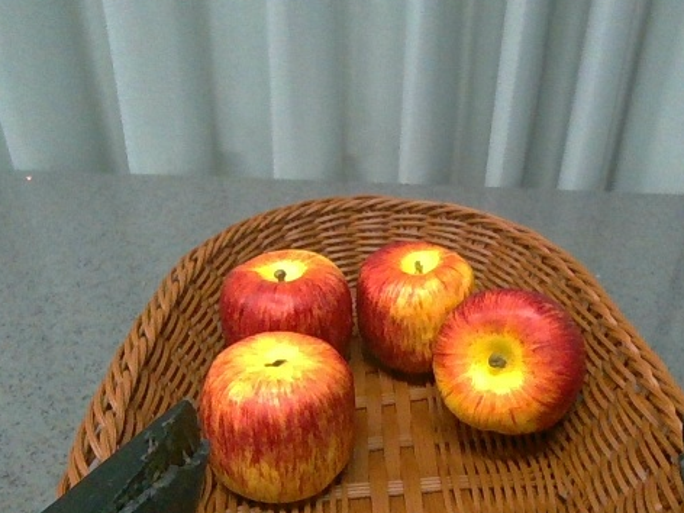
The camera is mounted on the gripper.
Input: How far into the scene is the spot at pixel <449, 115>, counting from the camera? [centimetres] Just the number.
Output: 65.5
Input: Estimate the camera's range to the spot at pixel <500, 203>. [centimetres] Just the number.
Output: 60.9
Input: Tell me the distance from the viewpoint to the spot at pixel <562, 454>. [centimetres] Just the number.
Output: 26.6
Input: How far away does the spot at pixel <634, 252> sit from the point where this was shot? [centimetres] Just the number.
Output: 50.2
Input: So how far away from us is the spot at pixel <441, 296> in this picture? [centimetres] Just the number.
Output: 30.2
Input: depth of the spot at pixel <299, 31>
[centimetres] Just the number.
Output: 59.9
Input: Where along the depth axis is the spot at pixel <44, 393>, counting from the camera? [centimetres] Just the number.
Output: 34.1
